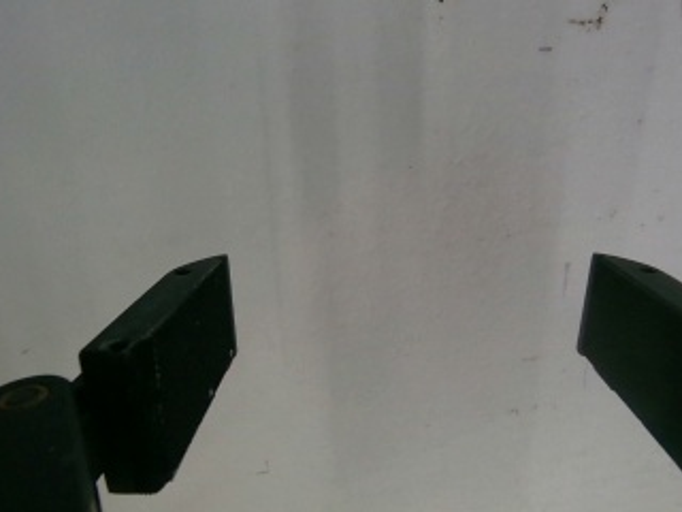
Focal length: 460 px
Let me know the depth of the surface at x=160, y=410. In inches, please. About 2.7 inches.
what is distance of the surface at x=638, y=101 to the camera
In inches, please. About 6.5 inches.
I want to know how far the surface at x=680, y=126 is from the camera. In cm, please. About 17.0 centimeters.
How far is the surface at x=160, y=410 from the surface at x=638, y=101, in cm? About 18.6 centimeters.
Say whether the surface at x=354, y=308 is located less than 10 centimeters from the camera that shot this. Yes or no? No.
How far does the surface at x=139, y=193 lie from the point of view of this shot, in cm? About 16.8 centimeters.
